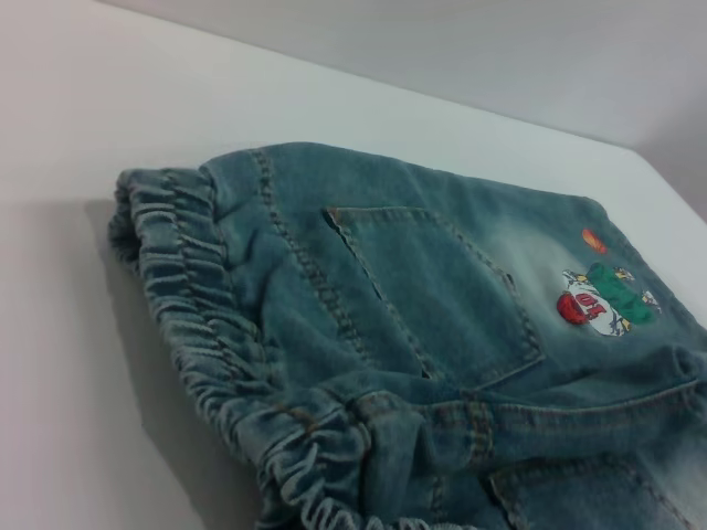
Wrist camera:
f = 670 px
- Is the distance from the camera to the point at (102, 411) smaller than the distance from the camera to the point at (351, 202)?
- yes
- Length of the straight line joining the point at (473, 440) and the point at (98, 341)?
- 144 millimeters
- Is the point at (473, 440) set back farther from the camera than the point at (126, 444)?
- yes
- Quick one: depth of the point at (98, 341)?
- 239 millimeters
